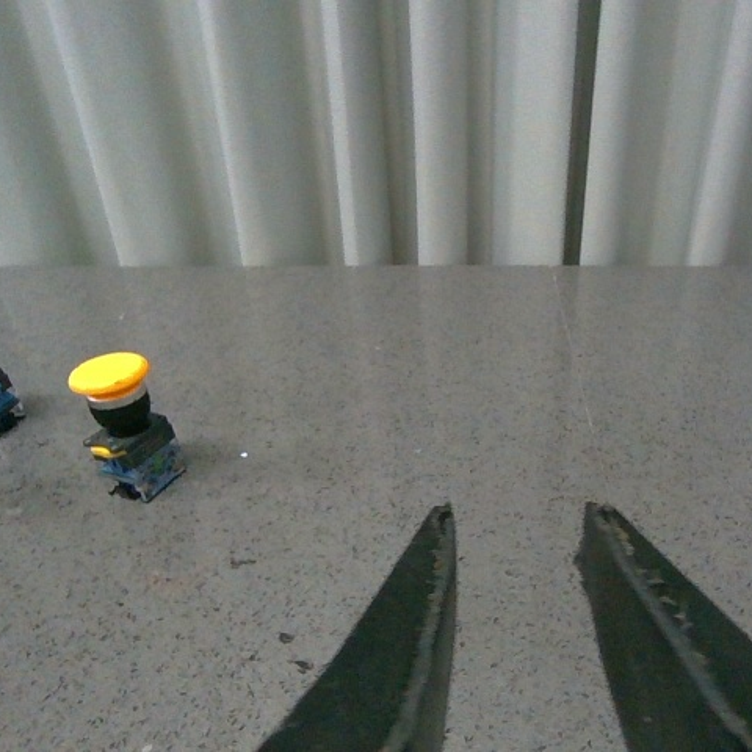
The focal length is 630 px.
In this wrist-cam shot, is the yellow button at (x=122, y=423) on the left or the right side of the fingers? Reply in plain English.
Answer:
Left for the yellow button at (x=122, y=423).
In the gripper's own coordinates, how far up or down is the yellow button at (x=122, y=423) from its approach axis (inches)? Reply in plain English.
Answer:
It's 4.4 inches down in the gripper's frame.
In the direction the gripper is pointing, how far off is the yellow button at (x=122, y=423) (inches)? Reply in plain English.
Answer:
Roughly 7.7 inches.
